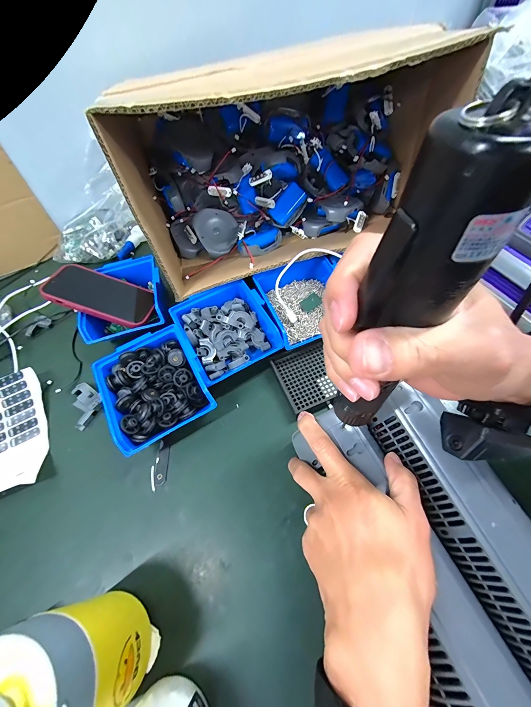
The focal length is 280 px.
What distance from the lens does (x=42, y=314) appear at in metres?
0.512

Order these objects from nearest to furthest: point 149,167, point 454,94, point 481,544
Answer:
point 481,544
point 454,94
point 149,167

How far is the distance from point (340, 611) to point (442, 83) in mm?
551

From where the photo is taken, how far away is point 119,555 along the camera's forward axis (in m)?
0.309

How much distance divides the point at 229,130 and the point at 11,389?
20.56 inches

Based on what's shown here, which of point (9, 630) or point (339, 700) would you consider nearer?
point (339, 700)

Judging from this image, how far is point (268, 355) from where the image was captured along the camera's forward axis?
1.275 ft

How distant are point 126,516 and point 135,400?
5.36 inches

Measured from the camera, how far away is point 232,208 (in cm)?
49.7

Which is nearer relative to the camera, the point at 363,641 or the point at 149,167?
the point at 363,641

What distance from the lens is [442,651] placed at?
7.85 inches

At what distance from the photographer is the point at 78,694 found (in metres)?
0.173

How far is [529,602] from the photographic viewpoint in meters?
0.216

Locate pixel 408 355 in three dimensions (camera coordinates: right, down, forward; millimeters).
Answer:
(60, 1, 115)

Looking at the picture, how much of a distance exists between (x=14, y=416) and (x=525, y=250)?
0.804 meters

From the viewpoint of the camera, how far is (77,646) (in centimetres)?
18.9

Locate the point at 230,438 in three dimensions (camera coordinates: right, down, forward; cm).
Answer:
(-4.6, 11.1, 36.1)

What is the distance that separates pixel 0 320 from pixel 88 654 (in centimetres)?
51.4

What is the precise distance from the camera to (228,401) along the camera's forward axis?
0.380m

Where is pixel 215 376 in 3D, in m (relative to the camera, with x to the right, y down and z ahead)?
(-0.067, 0.031, 0.370)

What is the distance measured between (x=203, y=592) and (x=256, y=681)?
8.4 cm

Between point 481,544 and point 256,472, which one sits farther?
point 256,472

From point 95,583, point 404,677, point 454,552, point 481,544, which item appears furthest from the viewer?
point 95,583
